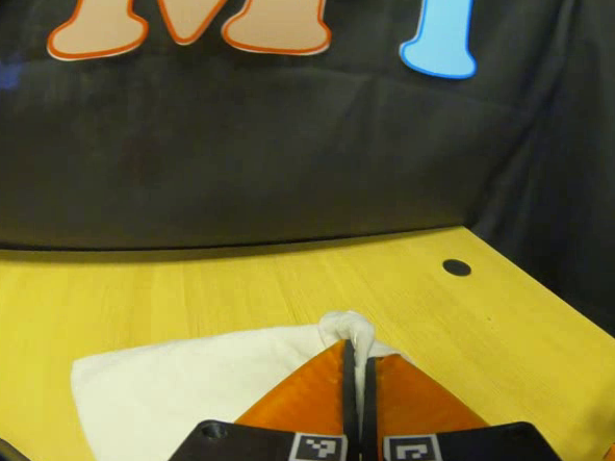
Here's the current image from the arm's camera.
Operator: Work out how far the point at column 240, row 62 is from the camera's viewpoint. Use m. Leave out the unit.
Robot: 0.345
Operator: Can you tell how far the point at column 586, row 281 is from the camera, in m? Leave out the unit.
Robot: 0.615
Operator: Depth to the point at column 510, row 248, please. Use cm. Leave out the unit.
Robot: 77.4
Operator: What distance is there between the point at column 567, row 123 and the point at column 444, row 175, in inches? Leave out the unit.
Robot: 15.2
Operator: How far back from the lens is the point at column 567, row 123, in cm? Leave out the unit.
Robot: 56.6
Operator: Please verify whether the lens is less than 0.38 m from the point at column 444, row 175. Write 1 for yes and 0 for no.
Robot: 0
